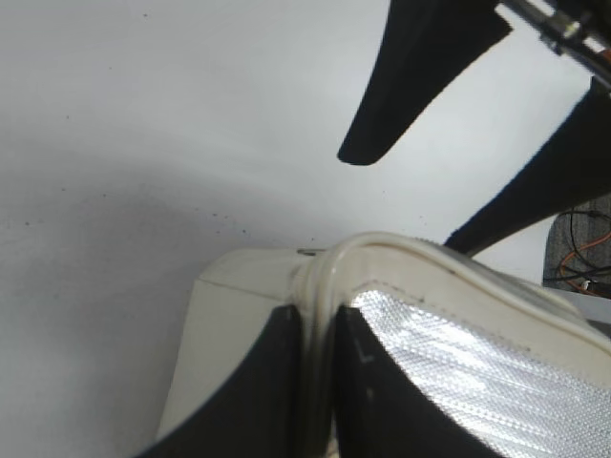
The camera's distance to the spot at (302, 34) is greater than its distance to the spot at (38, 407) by 75 mm.
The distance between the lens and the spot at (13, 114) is 254 mm.
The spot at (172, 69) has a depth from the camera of 282 mm.
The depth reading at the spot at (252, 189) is 282 mm.
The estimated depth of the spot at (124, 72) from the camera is 274 mm.
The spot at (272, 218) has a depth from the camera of 282 mm.
